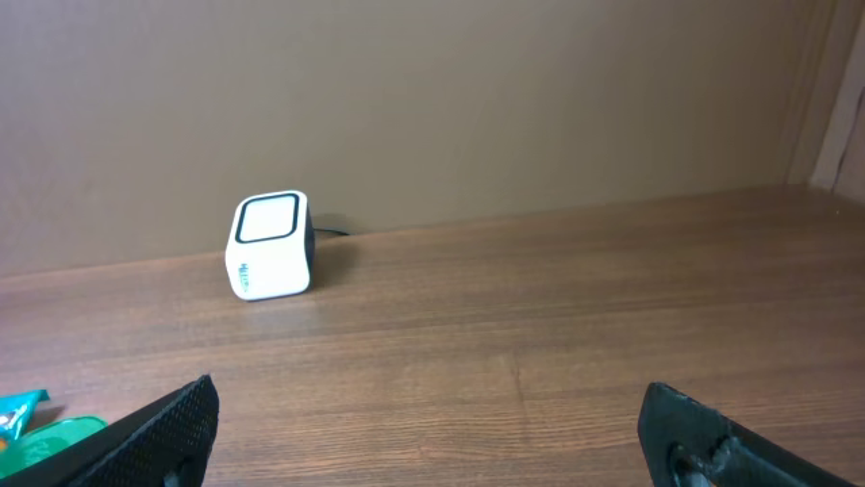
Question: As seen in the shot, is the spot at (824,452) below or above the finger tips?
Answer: below

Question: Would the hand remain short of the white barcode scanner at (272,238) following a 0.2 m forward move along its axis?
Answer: yep

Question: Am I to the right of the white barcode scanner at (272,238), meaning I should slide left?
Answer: yep

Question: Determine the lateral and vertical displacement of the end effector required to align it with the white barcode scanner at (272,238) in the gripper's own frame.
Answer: 0.179 m left / 0.131 m down

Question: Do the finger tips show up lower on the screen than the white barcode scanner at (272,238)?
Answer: yep

